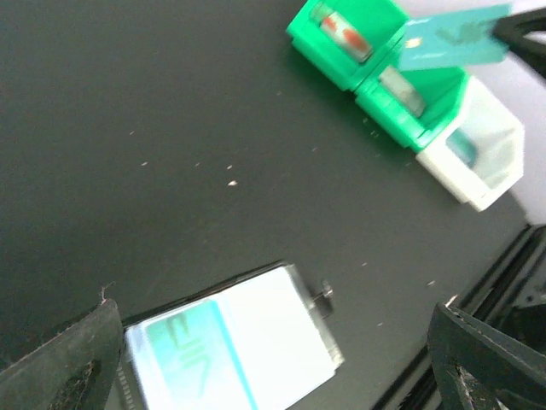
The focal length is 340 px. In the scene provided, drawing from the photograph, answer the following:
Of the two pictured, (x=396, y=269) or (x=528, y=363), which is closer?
(x=528, y=363)

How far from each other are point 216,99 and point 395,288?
0.276 metres

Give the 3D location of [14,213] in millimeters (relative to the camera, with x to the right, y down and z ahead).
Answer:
(-176, 4, 225)

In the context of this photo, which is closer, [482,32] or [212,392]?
[212,392]

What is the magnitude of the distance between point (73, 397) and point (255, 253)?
220 mm

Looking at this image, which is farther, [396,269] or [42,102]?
[396,269]

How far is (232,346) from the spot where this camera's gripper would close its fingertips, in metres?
0.161

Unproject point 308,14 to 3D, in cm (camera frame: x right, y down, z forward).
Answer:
(4.4, -24.7, 42.4)

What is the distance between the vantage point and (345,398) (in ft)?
0.902

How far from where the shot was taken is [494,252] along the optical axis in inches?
18.67

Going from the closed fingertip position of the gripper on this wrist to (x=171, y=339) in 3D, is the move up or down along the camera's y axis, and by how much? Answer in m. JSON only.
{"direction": "down", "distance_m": 0.055}

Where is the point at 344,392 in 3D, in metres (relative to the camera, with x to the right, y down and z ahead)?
(0.058, 0.154, 0.277)

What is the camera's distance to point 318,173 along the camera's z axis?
14.84 inches

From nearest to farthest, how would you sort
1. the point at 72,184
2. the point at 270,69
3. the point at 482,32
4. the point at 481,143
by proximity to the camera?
1. the point at 72,184
2. the point at 482,32
3. the point at 270,69
4. the point at 481,143

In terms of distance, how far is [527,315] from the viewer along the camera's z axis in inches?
15.45

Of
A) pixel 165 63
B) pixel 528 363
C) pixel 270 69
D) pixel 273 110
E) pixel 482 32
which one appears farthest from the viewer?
pixel 270 69

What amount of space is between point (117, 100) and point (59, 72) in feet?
0.165

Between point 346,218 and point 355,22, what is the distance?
14.36 inches

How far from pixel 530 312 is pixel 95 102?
0.518 metres

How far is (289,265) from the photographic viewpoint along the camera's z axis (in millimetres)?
293

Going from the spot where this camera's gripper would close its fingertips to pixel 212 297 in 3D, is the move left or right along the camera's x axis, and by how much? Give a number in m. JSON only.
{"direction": "left", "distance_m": 0.046}

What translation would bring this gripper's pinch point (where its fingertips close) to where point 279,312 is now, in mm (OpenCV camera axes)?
(4, 51, 173)

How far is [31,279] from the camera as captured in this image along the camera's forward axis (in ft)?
0.698

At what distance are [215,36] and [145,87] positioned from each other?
132 mm

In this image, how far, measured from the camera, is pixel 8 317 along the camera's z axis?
0.654 feet

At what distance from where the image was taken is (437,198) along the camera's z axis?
464mm

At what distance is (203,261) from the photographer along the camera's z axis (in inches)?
10.66
